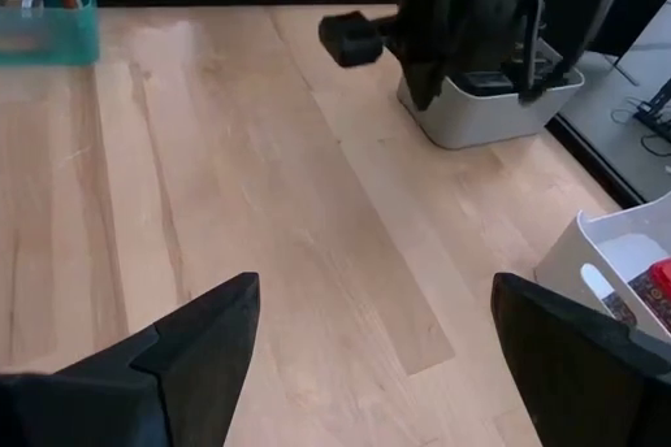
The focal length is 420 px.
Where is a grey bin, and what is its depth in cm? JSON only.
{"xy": [466, 121], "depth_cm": 47.0}
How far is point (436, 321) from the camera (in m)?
0.361
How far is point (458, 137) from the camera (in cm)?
48.9
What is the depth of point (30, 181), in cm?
37.0
